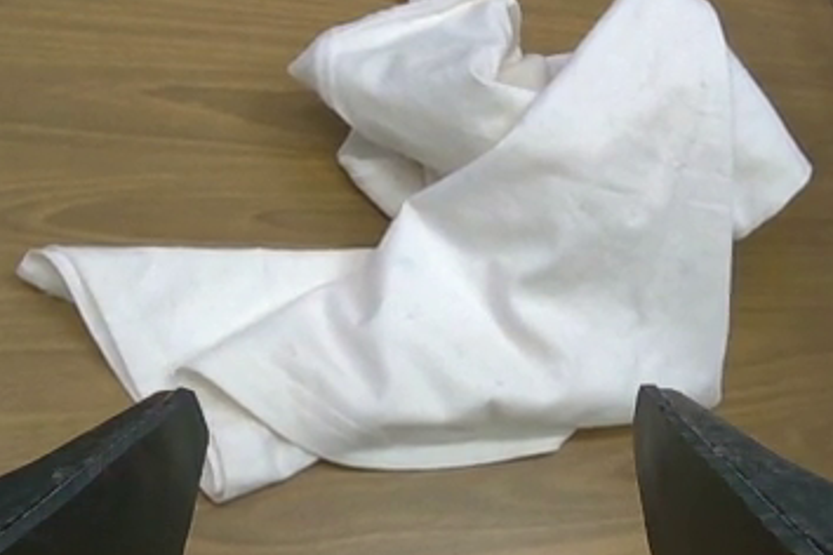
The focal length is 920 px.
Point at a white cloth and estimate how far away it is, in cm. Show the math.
Pixel: (570, 198)
Opposite edges: (302, 56), (582, 426)
Size in the image = √((582 − 302)² + (426 − 56)²) = 464 px
True size ≈ 22.3 cm
Distance from the camera = focal length × true size ÷ size in the image = 920 × 22.3 ÷ 464 = 44.2 cm
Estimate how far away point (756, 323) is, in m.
0.543
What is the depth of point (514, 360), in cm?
42.2
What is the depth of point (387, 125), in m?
0.436
